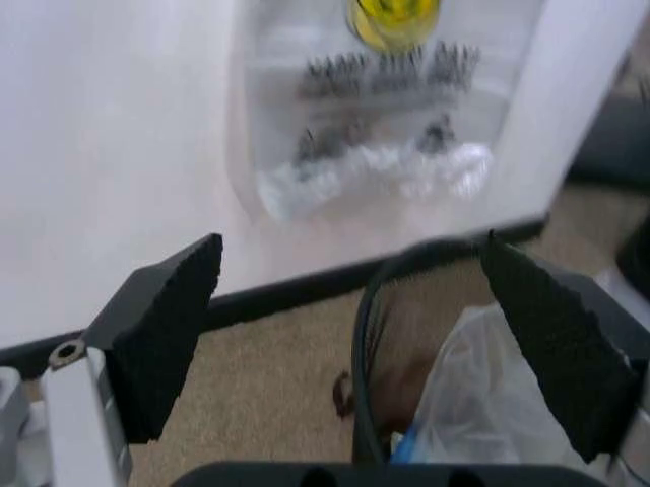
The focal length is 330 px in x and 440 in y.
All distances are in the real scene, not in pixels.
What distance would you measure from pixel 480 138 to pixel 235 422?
1.397ft

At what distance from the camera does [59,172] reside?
328 millimetres

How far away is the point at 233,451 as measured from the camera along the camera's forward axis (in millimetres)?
416

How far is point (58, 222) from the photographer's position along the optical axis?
350mm

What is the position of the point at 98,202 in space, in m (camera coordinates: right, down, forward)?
(-0.248, -0.033, 0.355)

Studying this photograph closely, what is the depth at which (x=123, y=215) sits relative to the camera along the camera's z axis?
37.3 centimetres

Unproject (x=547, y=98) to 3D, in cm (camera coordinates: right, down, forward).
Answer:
(36.5, -17.8, 54.0)

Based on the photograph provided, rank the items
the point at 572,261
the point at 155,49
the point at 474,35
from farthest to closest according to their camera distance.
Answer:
the point at 572,261 → the point at 474,35 → the point at 155,49

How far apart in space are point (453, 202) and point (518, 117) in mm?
141

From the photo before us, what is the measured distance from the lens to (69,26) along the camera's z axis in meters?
0.278

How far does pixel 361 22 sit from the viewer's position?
0.324m

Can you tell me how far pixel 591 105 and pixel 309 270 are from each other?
55.0 cm

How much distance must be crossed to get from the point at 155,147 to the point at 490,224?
1.983 ft

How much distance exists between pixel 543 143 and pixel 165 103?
618 millimetres

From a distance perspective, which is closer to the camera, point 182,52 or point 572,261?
point 182,52

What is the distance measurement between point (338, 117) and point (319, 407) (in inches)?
11.78

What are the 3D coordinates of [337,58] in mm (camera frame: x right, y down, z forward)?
(12, -137, 326)

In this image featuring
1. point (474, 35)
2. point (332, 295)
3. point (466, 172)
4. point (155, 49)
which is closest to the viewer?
point (155, 49)

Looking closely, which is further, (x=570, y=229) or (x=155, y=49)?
(x=570, y=229)

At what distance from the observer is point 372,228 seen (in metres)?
0.536

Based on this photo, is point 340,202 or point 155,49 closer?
point 155,49

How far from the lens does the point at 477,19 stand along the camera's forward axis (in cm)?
36.2

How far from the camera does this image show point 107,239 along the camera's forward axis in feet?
1.244
